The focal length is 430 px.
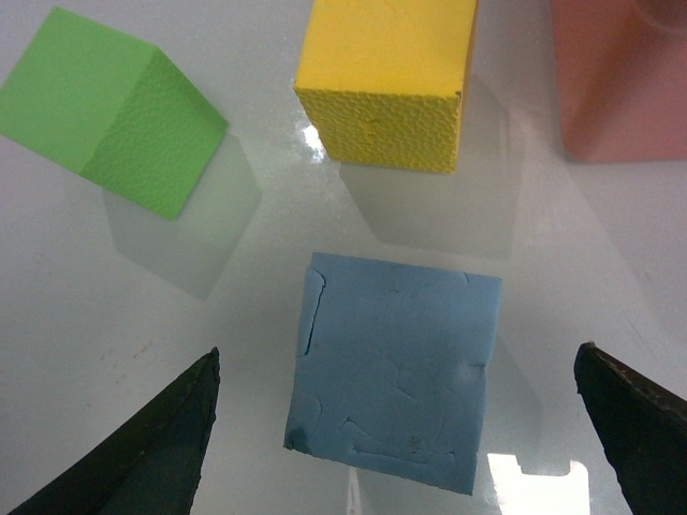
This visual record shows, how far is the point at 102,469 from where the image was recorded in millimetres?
65

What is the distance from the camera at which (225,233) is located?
0.740 ft

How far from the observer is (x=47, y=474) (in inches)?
8.64

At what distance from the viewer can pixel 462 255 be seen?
19.8cm

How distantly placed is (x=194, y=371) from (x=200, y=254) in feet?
0.475

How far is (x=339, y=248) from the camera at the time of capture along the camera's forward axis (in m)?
0.210

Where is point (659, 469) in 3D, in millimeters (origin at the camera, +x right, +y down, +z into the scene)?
(57, 37, 76)

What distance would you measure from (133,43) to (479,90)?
0.522ft

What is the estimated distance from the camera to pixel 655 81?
0.125 meters

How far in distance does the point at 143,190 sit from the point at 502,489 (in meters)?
0.205

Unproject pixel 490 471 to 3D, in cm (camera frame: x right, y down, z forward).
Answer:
(6.1, 8.7, 17.7)

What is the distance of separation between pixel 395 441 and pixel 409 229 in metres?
0.111

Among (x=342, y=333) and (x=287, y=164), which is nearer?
(x=342, y=333)

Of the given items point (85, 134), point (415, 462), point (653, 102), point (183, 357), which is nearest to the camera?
point (415, 462)

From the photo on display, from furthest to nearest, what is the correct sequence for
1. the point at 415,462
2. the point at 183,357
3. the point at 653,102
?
the point at 183,357
the point at 653,102
the point at 415,462

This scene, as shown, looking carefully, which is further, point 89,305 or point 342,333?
point 89,305

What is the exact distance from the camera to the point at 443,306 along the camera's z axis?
0.124 metres

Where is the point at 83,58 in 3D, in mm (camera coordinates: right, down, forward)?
(-110, -87, 179)

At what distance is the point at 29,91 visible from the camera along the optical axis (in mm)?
181

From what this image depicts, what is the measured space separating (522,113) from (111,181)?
0.191 meters

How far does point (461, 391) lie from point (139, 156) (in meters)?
0.163

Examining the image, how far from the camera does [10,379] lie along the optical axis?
23.5cm

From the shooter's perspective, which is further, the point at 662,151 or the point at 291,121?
the point at 291,121
